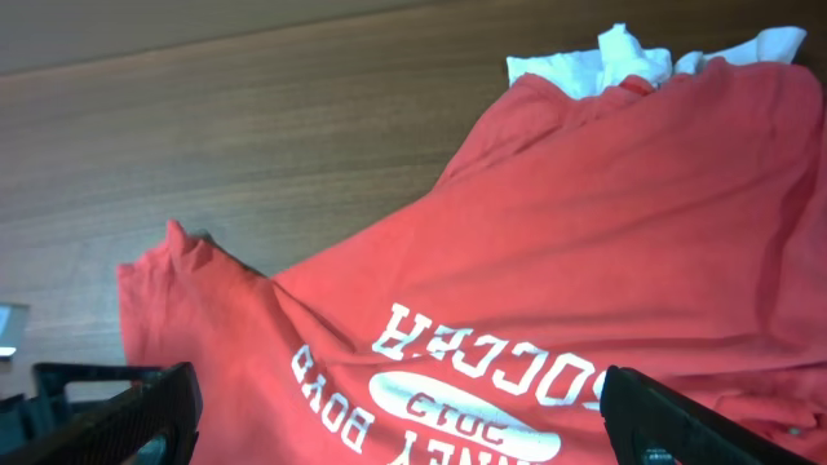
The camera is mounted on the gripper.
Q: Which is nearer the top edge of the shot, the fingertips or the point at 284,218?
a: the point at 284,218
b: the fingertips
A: a
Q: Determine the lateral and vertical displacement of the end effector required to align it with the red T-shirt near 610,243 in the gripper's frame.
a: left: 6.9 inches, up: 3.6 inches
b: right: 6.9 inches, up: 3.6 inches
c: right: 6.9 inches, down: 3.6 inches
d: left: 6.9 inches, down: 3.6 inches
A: c
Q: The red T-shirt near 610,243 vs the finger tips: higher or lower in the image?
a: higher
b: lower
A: a
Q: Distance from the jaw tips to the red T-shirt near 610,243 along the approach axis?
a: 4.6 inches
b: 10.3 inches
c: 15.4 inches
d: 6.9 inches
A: b
